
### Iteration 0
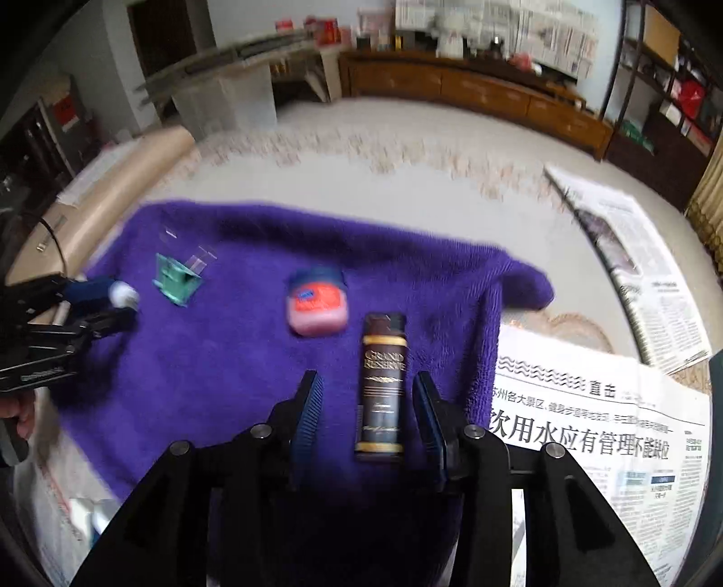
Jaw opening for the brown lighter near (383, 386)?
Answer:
0.022 m.

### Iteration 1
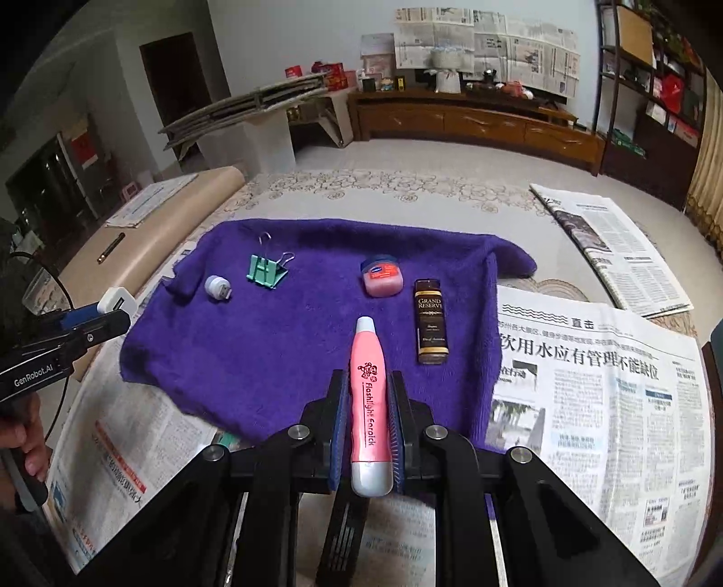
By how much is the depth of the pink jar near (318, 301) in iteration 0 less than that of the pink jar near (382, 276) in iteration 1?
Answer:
0.086 m.
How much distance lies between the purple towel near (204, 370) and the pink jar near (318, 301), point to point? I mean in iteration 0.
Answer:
0.086 m.
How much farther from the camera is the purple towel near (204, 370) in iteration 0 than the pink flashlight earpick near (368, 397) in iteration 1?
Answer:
0.037 m.
